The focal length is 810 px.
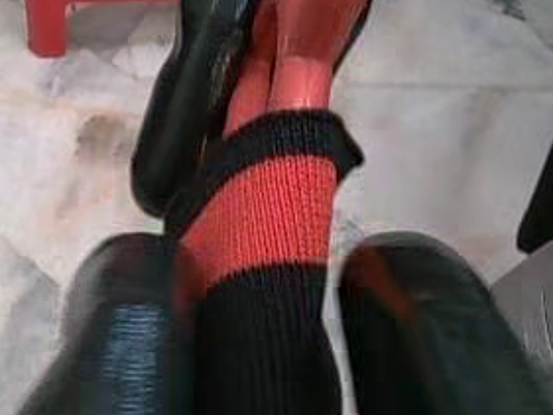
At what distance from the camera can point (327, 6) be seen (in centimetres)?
10.5

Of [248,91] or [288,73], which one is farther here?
[248,91]

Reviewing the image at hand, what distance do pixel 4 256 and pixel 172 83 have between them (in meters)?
0.859

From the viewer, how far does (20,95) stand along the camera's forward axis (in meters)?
1.143

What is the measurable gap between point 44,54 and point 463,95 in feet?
2.130

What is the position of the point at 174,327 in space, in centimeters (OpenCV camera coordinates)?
(-1.0, 1.1, 7.4)

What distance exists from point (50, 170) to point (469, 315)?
3.417ft

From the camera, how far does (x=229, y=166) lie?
0.104 metres

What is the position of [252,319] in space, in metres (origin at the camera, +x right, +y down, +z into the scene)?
(-0.003, 0.012, 0.088)

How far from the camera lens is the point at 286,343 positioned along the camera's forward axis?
8.7 cm

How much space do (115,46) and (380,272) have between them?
120.1cm

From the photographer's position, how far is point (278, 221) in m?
0.096

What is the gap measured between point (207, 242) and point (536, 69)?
130.3 cm

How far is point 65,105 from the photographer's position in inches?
44.94

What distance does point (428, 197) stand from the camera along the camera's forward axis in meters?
1.125

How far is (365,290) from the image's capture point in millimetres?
86

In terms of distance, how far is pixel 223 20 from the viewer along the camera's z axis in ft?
0.525

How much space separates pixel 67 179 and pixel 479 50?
700 millimetres

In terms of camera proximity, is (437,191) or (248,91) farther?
(437,191)

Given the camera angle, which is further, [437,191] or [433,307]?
[437,191]

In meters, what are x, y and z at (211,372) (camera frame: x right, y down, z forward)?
(-0.007, 0.018, 0.085)

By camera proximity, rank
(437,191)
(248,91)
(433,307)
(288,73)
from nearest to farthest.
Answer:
(433,307) → (288,73) → (248,91) → (437,191)

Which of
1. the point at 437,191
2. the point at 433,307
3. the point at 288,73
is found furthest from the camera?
the point at 437,191
